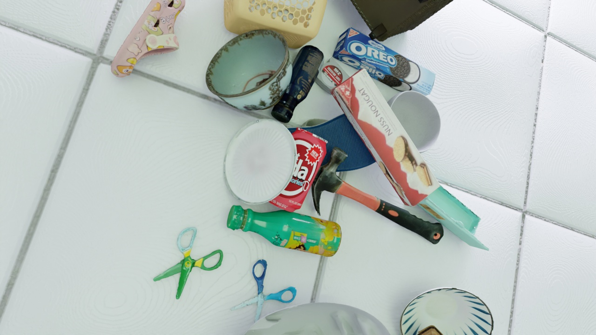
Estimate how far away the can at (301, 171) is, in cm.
77.5
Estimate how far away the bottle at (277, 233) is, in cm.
78.8
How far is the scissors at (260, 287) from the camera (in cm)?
78.7
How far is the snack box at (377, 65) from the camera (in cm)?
92.2
